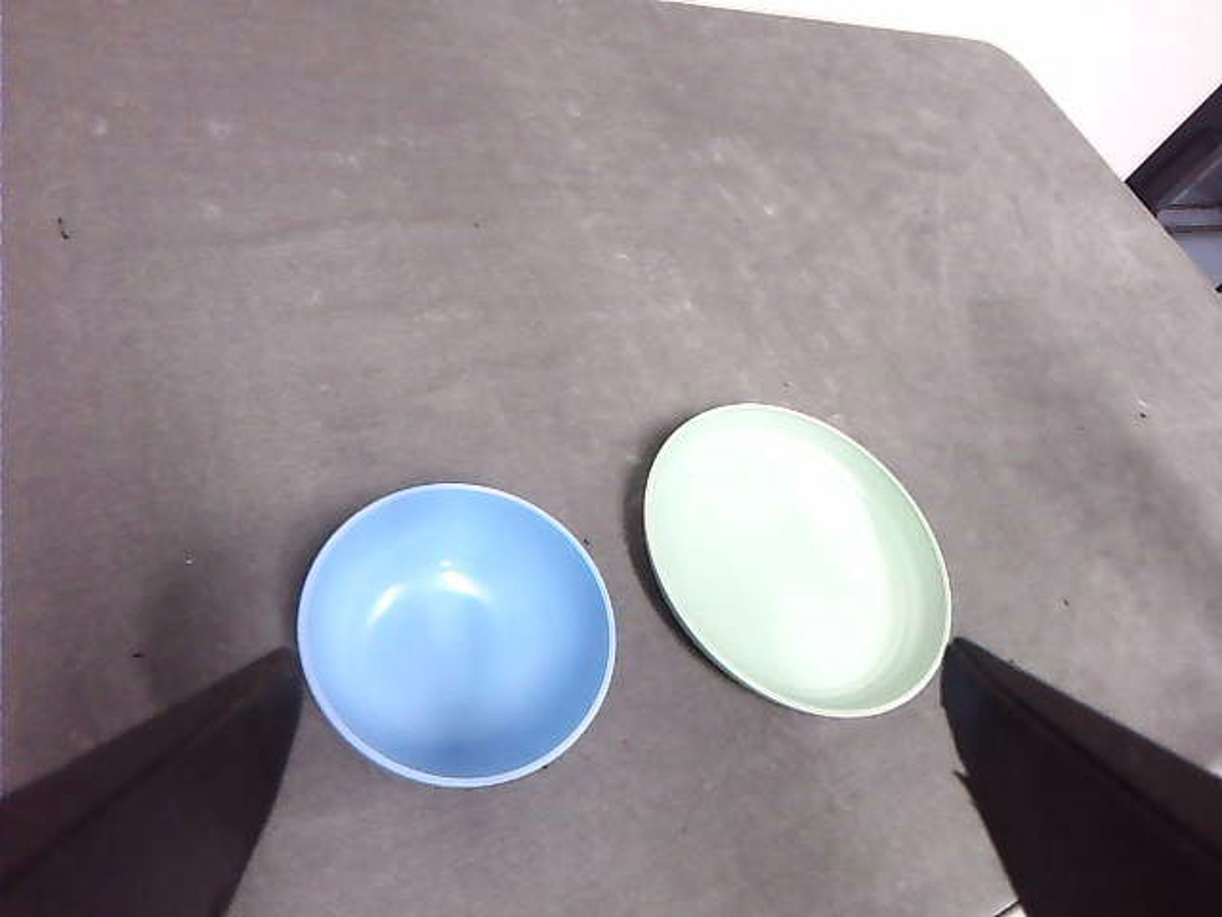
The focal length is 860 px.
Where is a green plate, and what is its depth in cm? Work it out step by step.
Pixel: (795, 558)
Opposite edges: (676, 430), (916, 692)
Apparent span = √((916 − 676)² + (692 − 430)²) = 355 px
Physical span ≈ 19.8 cm
Depth = focal length × physical span / apparent span = 860 × 19.8 / 355 = 48.0 cm
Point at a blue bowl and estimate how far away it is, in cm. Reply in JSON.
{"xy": [455, 625], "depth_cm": 42.0}
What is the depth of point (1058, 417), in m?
0.710
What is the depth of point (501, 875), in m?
0.376
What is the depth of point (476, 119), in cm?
64.4
